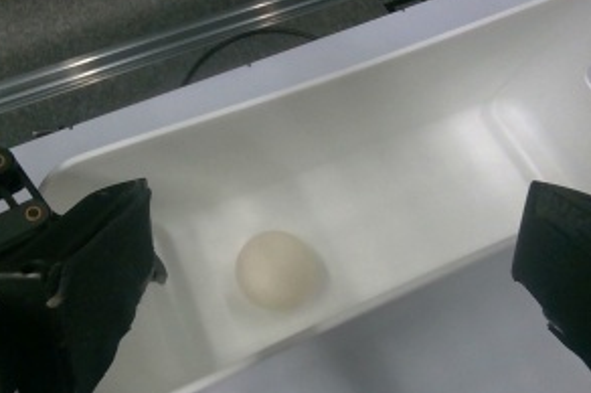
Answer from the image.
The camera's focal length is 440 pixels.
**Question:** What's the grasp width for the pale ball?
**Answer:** ~5.1 centimetres

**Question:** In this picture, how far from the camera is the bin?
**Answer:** ~28.3 centimetres

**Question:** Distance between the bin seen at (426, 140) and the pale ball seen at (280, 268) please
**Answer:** ~12.4 centimetres

